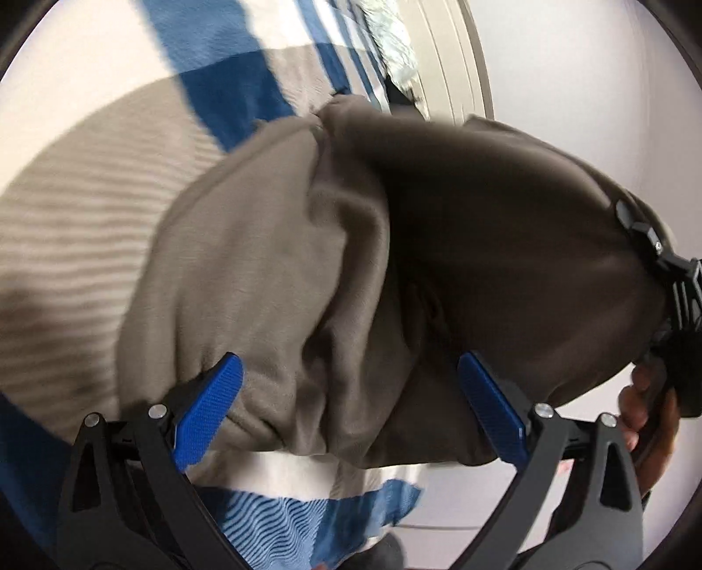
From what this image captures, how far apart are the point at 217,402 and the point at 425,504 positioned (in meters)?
1.52

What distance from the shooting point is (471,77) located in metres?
1.20

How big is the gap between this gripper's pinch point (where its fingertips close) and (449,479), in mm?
1493

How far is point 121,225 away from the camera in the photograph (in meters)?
0.10

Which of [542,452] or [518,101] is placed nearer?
[542,452]

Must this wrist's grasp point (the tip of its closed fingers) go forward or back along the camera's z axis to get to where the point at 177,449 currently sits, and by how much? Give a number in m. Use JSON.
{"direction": "back", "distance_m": 0.078}

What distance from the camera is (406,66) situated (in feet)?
3.45

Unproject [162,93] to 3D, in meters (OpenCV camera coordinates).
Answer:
(-0.123, -0.124, 0.110)

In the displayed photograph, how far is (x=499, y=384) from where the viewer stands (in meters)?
0.08

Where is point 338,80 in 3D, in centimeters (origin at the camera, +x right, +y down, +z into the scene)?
(-2.2, -39.8, 42.1)

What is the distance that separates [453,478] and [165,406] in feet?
5.11

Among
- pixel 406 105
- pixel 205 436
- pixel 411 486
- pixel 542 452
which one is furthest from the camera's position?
pixel 406 105

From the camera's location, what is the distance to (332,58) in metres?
0.40

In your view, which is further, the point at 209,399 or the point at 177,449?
the point at 209,399

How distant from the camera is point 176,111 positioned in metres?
0.12

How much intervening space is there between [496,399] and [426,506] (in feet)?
4.91

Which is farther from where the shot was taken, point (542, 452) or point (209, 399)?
point (209, 399)

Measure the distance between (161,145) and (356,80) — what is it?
631 mm

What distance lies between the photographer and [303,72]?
29.3cm

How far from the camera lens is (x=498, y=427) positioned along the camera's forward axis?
70mm

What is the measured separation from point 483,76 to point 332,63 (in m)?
1.47

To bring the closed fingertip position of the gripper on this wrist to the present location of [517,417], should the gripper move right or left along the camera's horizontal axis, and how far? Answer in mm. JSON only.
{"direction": "right", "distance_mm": 51}

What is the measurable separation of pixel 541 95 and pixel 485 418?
208.8 cm

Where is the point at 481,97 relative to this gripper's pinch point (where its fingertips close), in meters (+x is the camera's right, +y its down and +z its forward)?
(0.862, -1.242, 1.158)

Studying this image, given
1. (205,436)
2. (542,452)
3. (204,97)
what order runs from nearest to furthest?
(542,452), (205,436), (204,97)

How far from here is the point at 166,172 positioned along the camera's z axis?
12.5 centimetres

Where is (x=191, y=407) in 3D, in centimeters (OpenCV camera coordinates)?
(-5.0, 4.0, 6.7)
